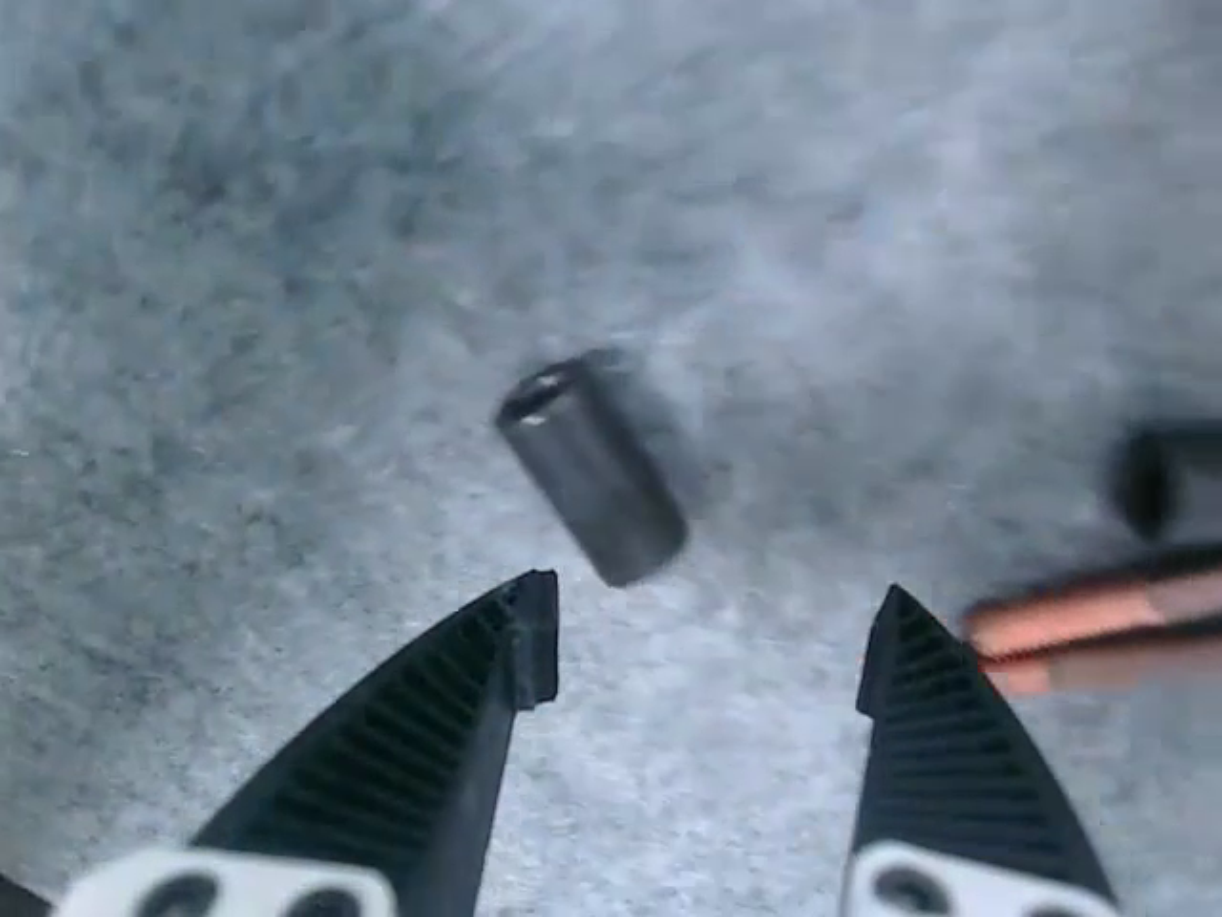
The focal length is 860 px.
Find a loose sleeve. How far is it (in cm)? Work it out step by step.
Pixel: (592, 469)
Endpoints: (532, 376), (658, 568)
Size in the image = sqrt((658 - 532)**2 + (568 - 376)**2) = 230 px
Real size ~ 3.7 cm
Distance = focal length * real size / size in the image = 860 * 3.7 / 230 = 13.8 cm
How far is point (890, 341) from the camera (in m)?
0.137
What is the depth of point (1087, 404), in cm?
14.2
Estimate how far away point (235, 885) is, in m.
0.071
